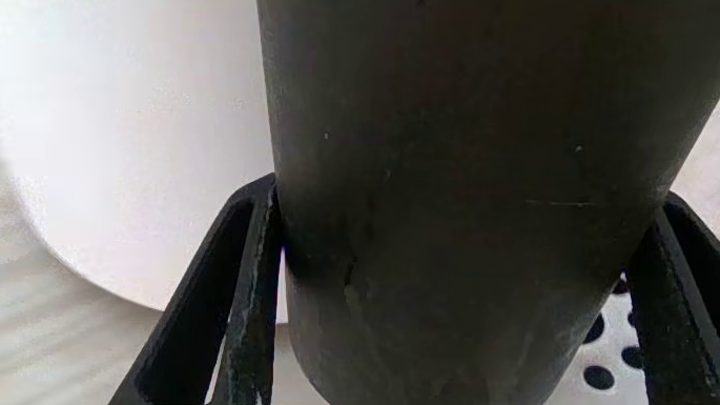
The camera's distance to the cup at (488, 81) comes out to 7.4 cm.
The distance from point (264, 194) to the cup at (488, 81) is 6.6 cm.
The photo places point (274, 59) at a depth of 9.5 cm.
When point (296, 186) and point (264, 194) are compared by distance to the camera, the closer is point (296, 186).
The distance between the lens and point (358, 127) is 8.6 cm.
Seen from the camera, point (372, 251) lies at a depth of 10.0 cm.
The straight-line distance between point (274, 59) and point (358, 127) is 1.8 cm.
